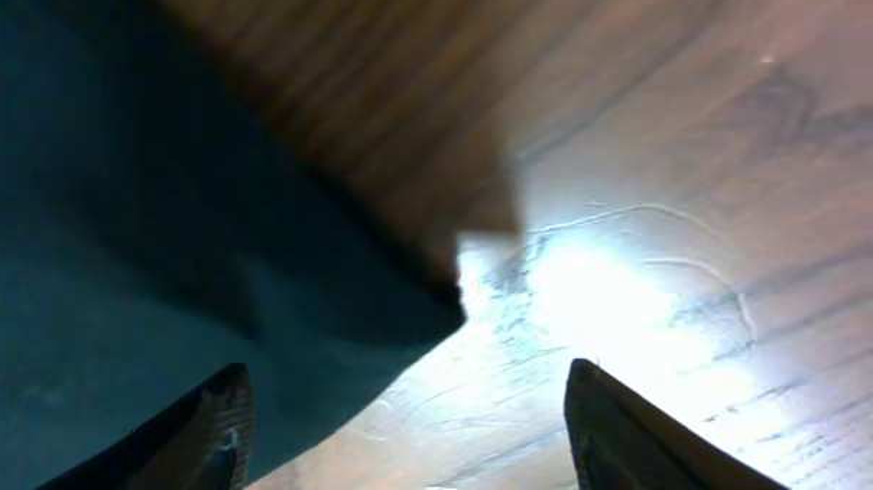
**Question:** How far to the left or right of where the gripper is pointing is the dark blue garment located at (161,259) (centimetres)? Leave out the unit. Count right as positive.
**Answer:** -5.7

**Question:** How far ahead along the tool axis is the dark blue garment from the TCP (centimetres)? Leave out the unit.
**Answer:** 2.3

